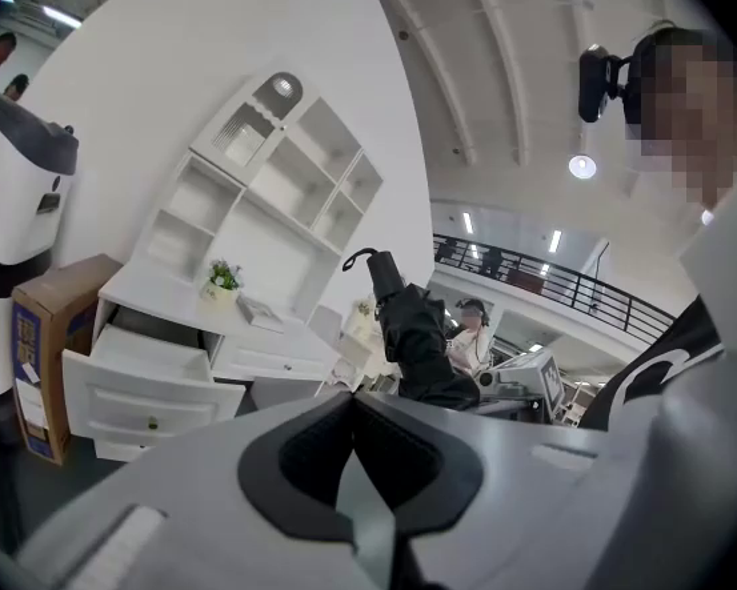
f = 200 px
Pixel (305, 324) is how far from the camera?
Approx. 1.30 metres
Pixel (224, 398) is how far from the camera?
Approx. 0.38 metres
Pixel (351, 317) is how far from the camera?
Approx. 1.96 metres
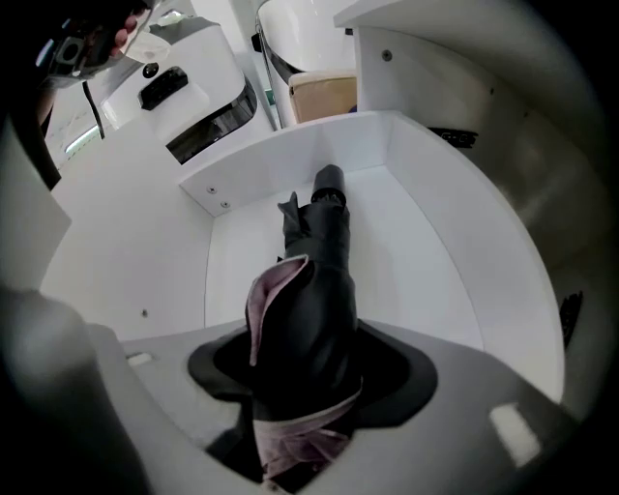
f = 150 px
Pixel (322, 326) is how far from the camera?
Approx. 0.08 metres
The open white drawer seen at (426, 252) is how far from the camera?
Approx. 0.12 metres
Pixel (263, 127) is how far from the camera?
Approx. 0.41 metres
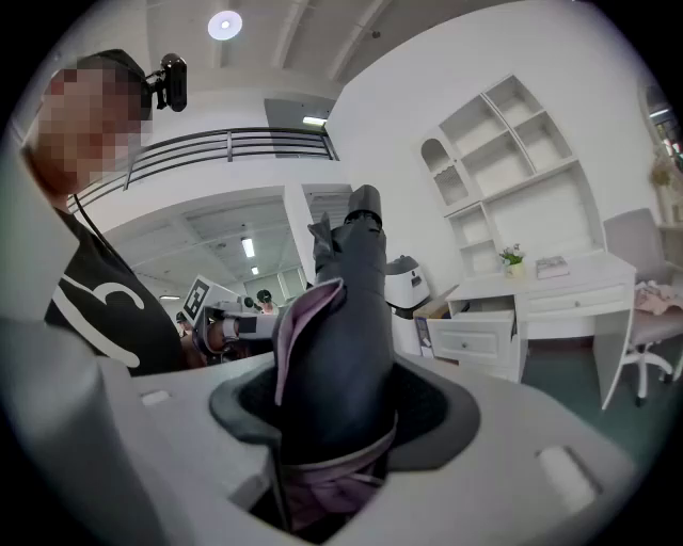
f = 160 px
Pixel (303, 140) is how far from the camera?
Approx. 2.36 metres
Pixel (463, 336) is how far from the camera?
Approx. 0.60 metres
Pixel (439, 356) is how far from the camera?
Approx. 0.74 metres
